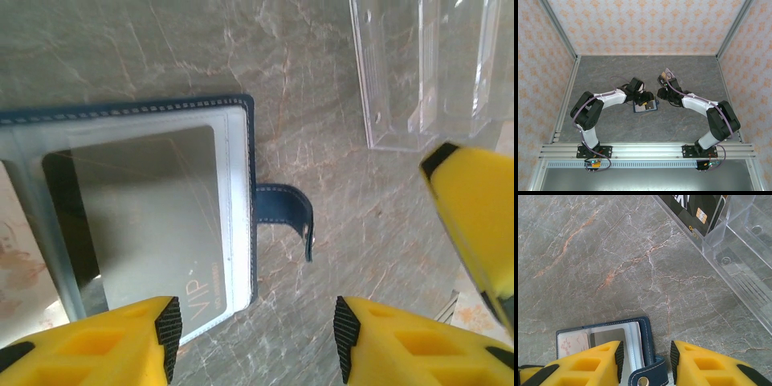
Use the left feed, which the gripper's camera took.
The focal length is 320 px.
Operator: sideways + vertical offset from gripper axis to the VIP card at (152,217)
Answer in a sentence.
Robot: Pointing the fingers straight at the VIP card at (152,217) calls for a shift of 3.6 cm left and 1.7 cm up.
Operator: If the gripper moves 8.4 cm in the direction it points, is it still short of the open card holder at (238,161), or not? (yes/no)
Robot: No
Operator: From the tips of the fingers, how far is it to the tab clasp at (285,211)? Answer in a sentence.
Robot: Measured at the fingertips, my distance to the tab clasp at (285,211) is 7.8 cm.
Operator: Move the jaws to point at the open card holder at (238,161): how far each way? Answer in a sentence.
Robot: To line the gripper up with the open card holder at (238,161), it should move 0.8 cm left and 2.8 cm up.
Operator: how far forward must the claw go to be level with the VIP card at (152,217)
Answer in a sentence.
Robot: Moving straight along its axis, the tool tip reaches the level of the VIP card at (152,217) after 2.5 cm.
